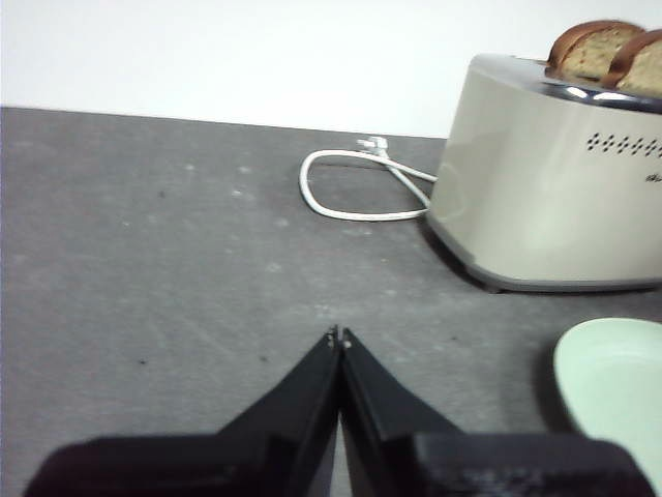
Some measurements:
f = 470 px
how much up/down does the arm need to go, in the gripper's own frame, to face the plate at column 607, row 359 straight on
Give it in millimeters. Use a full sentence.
According to the wrist camera, the plate sits relative to the claw's center line at 126 mm down.
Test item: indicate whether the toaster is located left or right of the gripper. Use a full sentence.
The side of the gripper that the toaster is on is the right.
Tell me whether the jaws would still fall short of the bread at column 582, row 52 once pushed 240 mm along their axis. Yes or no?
yes
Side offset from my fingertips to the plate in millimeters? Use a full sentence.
Centering the tool tip on the plate calls for a sideways translation of 198 mm to the right.
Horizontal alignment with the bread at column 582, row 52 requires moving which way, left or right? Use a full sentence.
With respect to the fingers, the bread at column 582, row 52 is located on the right.
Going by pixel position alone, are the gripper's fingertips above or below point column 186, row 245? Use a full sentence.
In the shot, the gripper's fingertips are below point column 186, row 245.
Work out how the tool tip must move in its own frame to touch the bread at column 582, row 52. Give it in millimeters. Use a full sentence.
Shift 204 mm to the right, 88 mm up and 313 mm forward.
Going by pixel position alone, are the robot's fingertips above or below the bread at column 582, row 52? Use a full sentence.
In the frame, the robot's fingertips are below the bread at column 582, row 52.
